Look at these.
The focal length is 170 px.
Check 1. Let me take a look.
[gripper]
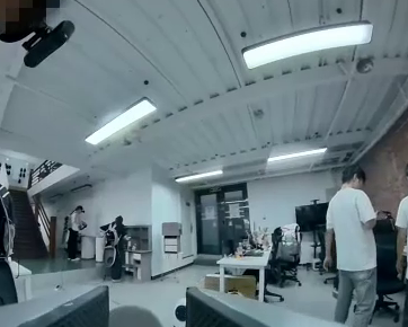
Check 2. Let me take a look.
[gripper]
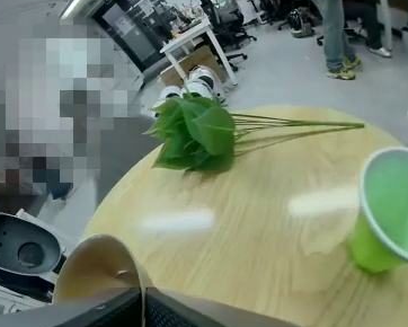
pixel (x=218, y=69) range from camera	7 feet
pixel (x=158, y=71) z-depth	16 feet
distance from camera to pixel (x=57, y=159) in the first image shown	9 feet
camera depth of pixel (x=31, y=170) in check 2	10 feet
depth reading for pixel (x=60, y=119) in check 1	7 feet
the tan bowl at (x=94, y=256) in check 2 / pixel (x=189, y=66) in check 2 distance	8 feet
